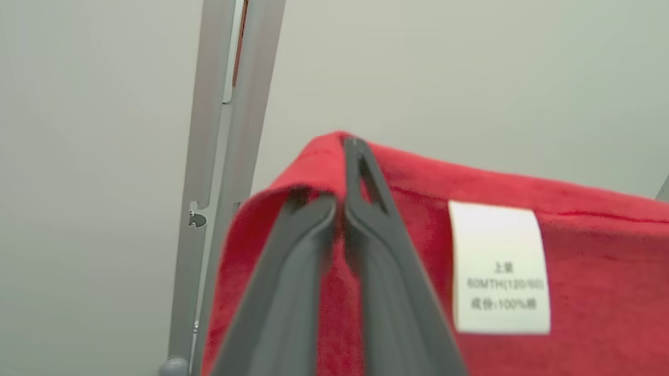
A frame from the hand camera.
[request] Estimate the real-world distance between the point at column 542, row 98 and the point at column 308, row 6. In cm, please. Round it.
[reply] 43 cm
[request] Let me check the distance from the point at column 655, row 159 to the point at column 659, row 73. In cm, please. Round it.
[reply] 21 cm
[request] Is the point at column 659, row 73 less than 200 cm away from where the picture was taken?
[reply] yes
[request] How much more distant from the viewpoint is the point at column 351, row 119 than the point at column 186, row 44 (cm)? Round it.
[reply] 13 cm
[request] how much further is the point at column 655, row 159 than the point at column 542, row 98 from the cam
In cm, please. Round it.
[reply] 22 cm
[request] So how far away from us is the point at column 308, row 6 in this picture (cm)? Round it.
[reply] 45 cm
